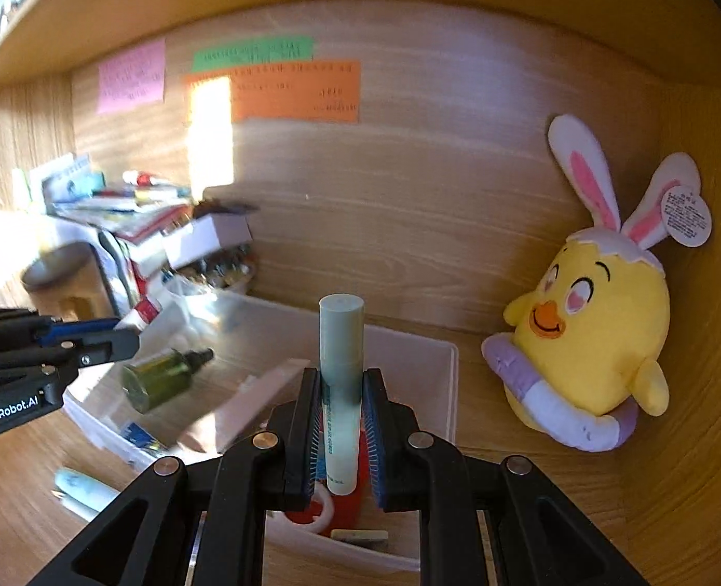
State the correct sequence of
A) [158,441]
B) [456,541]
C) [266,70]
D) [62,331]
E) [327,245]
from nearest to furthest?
[456,541], [62,331], [158,441], [266,70], [327,245]

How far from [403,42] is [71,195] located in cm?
45.4

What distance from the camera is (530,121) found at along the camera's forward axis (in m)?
0.234

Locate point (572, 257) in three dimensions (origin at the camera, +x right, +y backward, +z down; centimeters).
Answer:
(17.0, -21.4, -2.9)

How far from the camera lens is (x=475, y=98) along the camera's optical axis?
0.778 ft

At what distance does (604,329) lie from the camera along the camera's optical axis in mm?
174

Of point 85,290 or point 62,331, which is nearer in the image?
point 62,331

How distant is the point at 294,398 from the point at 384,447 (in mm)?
178

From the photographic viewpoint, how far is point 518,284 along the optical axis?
322mm

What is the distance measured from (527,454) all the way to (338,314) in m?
0.237

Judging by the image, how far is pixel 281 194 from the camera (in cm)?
32.7

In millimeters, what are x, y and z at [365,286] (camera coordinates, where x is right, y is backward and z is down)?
(5, -362, -7)

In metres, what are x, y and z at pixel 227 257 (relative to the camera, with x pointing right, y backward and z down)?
(-0.144, -0.327, -0.040)

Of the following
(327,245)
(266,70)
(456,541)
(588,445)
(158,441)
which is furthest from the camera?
(327,245)

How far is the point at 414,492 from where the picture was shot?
0.213 ft

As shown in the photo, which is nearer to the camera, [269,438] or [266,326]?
[269,438]

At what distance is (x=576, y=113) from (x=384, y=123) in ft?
0.622

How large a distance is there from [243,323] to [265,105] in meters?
0.219

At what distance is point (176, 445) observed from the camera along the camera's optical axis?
19.4cm

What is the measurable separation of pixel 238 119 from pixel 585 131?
0.338 meters

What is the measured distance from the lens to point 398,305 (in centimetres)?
36.6

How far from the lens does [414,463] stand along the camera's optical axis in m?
0.072
